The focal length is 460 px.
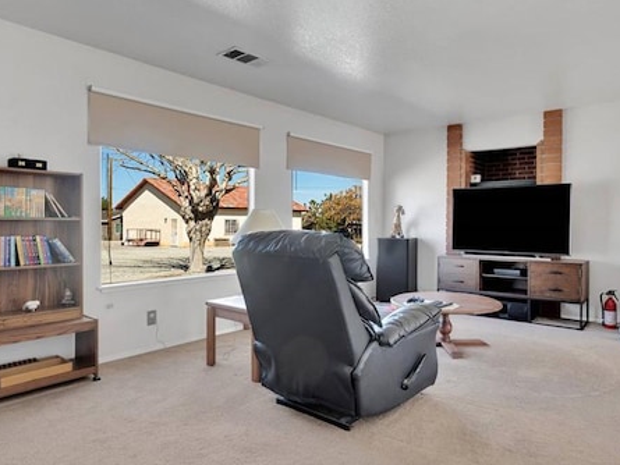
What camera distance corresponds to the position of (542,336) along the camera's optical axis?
168 inches

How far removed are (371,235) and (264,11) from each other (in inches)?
163

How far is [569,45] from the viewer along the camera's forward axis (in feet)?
10.6

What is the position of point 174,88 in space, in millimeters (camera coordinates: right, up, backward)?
(-1192, 1286, -4159)

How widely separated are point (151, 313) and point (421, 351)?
2.42 metres

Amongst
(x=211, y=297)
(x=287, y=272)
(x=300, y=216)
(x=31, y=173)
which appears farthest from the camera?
(x=300, y=216)

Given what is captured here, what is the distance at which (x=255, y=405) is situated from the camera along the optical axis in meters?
2.76

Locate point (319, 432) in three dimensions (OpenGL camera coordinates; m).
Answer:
(0.06, -1.04, -2.39)

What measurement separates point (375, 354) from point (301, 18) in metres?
2.13

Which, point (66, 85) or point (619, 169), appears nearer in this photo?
point (66, 85)

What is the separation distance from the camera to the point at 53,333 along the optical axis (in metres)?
3.08

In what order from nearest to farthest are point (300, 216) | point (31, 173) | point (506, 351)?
point (31, 173) → point (506, 351) → point (300, 216)

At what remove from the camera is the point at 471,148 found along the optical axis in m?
5.82

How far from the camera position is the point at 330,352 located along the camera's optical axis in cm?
236

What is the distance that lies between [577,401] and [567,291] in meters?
2.29

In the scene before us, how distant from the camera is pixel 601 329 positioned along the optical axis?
14.8 feet

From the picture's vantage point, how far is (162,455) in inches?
87.4

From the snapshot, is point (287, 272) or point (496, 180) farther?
point (496, 180)

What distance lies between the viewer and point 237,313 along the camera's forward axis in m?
3.27

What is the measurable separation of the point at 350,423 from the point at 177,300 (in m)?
2.33

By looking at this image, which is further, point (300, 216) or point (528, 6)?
point (300, 216)

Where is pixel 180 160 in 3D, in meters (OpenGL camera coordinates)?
(-1.22, 0.68, -4.45)

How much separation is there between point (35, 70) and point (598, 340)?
5168 millimetres
